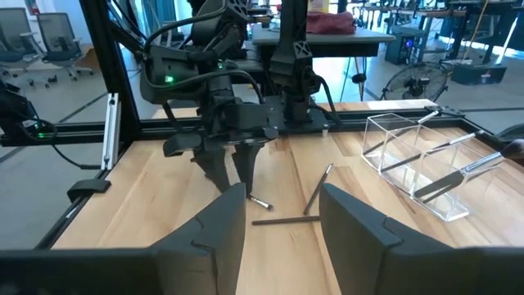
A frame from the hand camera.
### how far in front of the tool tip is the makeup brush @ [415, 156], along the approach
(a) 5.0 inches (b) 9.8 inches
(b) 9.8 inches

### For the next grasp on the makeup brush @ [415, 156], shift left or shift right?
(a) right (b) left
(a) right

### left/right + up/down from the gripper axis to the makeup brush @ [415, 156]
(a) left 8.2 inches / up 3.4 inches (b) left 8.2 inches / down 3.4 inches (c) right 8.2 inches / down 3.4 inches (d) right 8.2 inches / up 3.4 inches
(c) right 8.2 inches / down 3.4 inches

